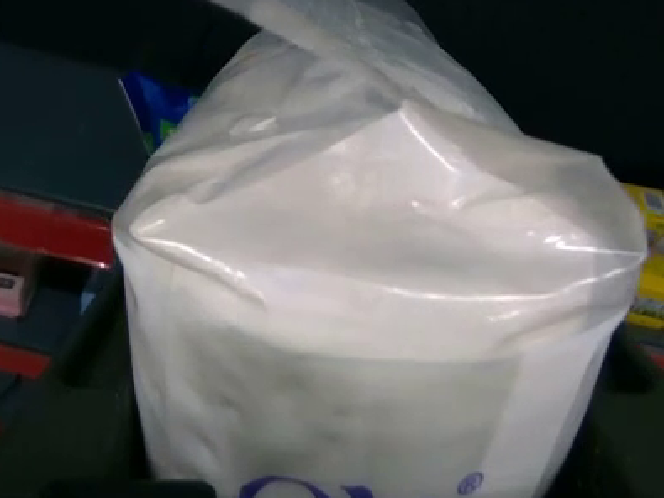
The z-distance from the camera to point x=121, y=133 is 43.0 centimetres.
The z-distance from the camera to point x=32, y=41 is 45.7 centimetres.
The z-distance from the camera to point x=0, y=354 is 74.6 centimetres.
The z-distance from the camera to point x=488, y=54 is 55.6 centimetres.
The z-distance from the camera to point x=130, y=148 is 42.4 centimetres.
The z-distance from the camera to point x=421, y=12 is 54.7 centimetres.
